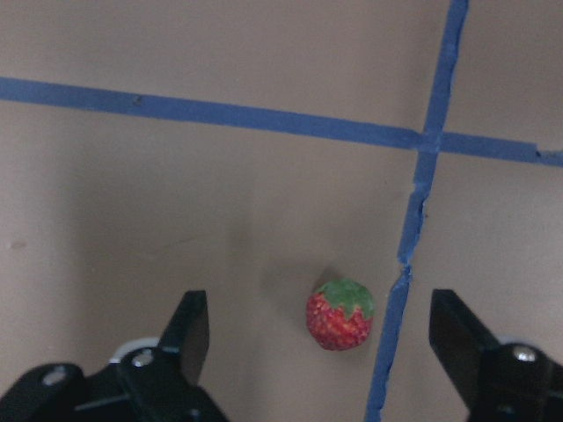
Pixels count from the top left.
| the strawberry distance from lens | 187 mm |
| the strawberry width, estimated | 31 mm |
